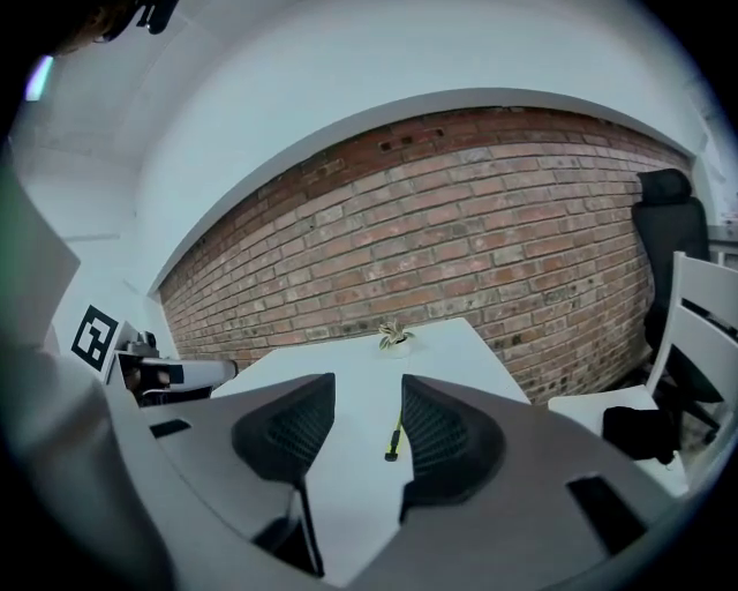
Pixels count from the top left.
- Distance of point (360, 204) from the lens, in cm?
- approx. 54.2cm
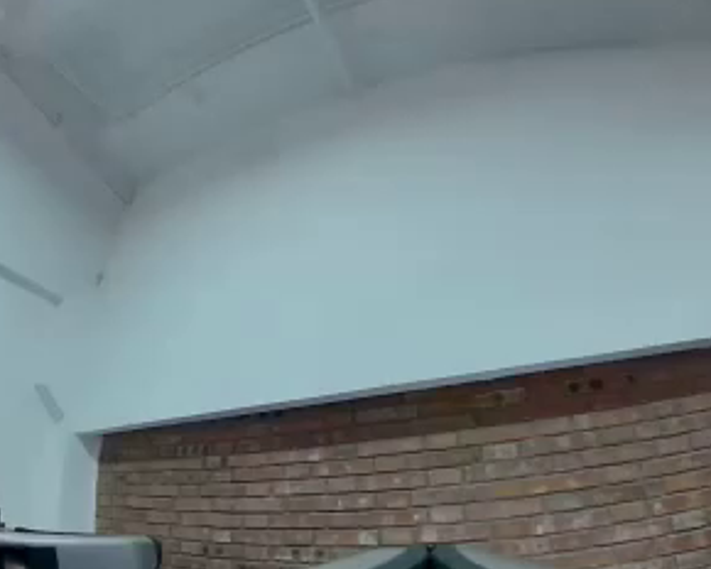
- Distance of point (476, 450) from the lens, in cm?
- approx. 100.4cm
